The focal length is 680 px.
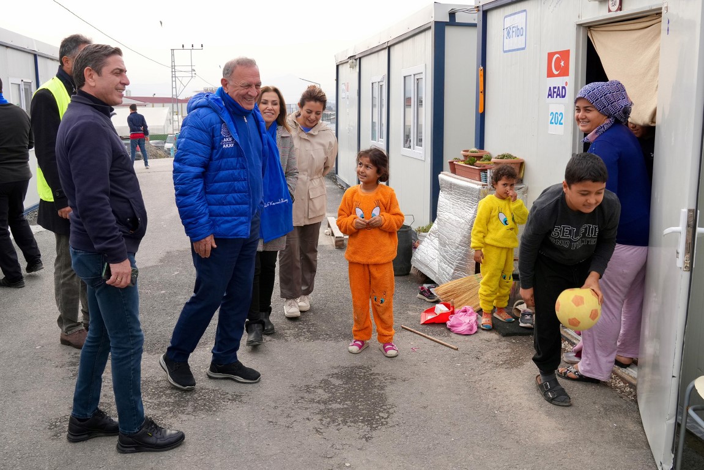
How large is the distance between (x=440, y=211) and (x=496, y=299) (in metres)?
1.79

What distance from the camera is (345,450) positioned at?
12.5ft

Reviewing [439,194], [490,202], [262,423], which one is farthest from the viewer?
[439,194]

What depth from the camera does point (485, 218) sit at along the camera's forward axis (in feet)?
19.2

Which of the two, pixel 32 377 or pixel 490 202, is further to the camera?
pixel 490 202

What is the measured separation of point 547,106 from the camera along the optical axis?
6227mm

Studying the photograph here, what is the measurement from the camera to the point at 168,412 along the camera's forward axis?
4289mm

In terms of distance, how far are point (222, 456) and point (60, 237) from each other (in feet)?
8.33

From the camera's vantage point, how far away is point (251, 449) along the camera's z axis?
3816mm

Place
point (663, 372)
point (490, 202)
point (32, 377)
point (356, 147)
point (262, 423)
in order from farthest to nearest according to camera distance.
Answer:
point (356, 147)
point (490, 202)
point (32, 377)
point (262, 423)
point (663, 372)

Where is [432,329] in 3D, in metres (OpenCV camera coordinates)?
(0.70, 0.83, 6.02)

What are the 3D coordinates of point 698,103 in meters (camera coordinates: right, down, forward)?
(1.59, -0.60, 3.15)

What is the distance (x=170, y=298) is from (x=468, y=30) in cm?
496

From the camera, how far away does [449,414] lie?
429 centimetres

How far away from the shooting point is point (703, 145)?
10.7ft

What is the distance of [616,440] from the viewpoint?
12.8 ft

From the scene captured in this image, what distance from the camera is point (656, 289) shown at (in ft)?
12.7

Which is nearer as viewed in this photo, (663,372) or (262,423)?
(663,372)

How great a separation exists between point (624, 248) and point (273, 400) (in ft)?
8.14

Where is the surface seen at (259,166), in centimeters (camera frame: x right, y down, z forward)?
(-62, -46, 457)

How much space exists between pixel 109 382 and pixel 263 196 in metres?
1.69

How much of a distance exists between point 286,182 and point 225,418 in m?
1.94

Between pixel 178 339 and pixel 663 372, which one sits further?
pixel 178 339
